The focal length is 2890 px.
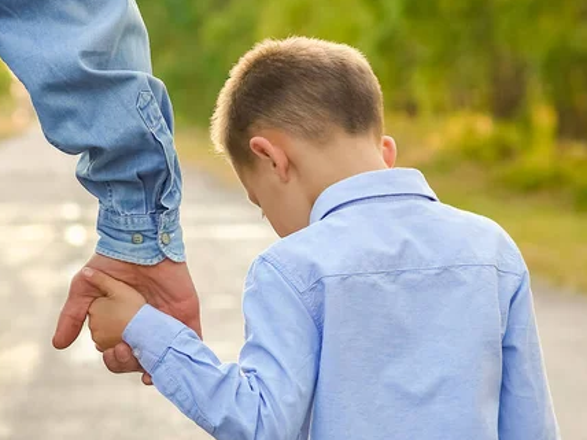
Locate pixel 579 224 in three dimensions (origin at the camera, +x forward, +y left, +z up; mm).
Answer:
(31821, -3154, -45)

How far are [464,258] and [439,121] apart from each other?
70427mm

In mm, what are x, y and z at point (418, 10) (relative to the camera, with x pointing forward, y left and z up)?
(35722, -1553, 2598)

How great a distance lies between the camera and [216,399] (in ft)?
14.4

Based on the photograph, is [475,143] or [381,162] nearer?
[381,162]

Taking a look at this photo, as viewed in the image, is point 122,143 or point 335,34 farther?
point 335,34

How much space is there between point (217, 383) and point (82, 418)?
894 centimetres

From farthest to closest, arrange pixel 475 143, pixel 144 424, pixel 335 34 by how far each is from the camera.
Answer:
pixel 475 143 > pixel 335 34 > pixel 144 424

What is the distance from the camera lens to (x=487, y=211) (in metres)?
35.9

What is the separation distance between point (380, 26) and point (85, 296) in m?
34.8

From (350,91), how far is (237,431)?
703 mm

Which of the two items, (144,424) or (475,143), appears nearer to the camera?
(144,424)

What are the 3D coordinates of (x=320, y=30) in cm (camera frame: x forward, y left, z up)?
(4799, -44, 315)

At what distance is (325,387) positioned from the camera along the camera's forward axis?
175 inches

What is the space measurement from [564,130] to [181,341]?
43.5 m

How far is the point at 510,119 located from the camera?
5421 centimetres

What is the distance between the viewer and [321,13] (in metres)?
49.0

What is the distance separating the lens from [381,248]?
449 centimetres

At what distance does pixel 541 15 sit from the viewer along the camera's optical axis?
1325 inches

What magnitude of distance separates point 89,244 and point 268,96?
24653mm

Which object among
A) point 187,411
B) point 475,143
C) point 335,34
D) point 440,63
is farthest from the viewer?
point 475,143

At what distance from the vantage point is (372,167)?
476 cm

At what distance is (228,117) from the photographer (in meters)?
4.94
